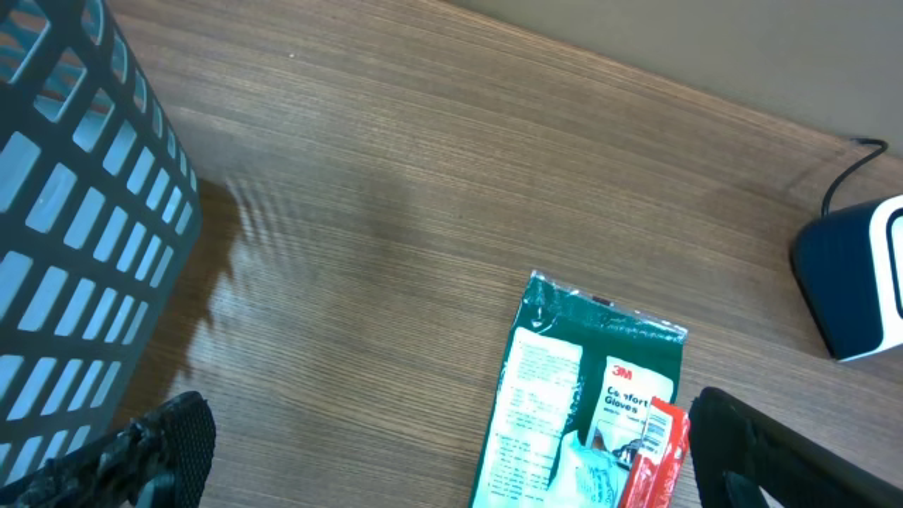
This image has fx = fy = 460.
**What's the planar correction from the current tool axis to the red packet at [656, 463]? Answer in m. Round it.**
Shift 0.15m right and 0.21m down.

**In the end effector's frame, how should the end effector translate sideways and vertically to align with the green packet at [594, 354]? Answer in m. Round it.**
The gripper should go 0.11m right and 0.15m down.

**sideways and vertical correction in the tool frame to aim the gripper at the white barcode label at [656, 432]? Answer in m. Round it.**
You'd move 0.15m right and 0.19m down.

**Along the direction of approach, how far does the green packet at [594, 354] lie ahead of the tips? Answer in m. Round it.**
It's 0.21m.

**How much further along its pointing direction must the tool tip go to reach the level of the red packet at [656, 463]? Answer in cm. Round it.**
About 16cm.

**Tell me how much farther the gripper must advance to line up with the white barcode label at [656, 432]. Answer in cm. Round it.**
17cm from the fingertips.

